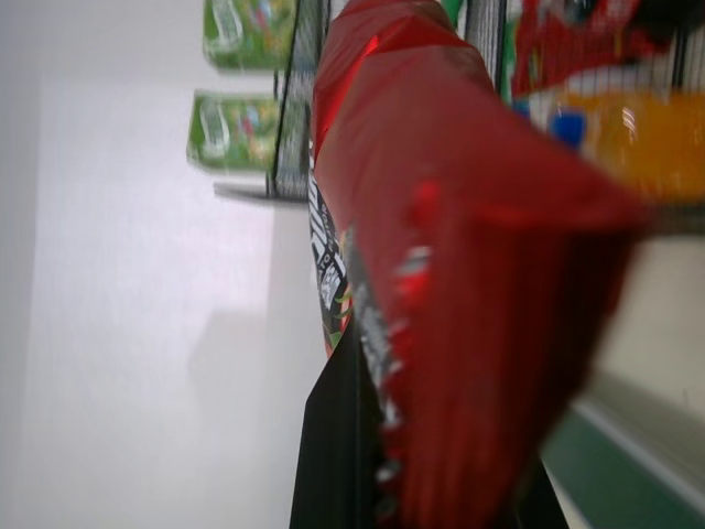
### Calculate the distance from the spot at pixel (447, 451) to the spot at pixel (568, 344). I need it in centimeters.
~3.0cm

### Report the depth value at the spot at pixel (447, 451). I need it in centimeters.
Somewhere near 6.1cm.

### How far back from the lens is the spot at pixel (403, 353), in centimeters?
6.9cm from the camera.

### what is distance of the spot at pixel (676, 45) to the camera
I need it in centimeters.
39.5cm.

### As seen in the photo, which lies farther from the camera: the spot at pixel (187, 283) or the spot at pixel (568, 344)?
I think the spot at pixel (187, 283).

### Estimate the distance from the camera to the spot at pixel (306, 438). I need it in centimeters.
I'd estimate 6.6cm.

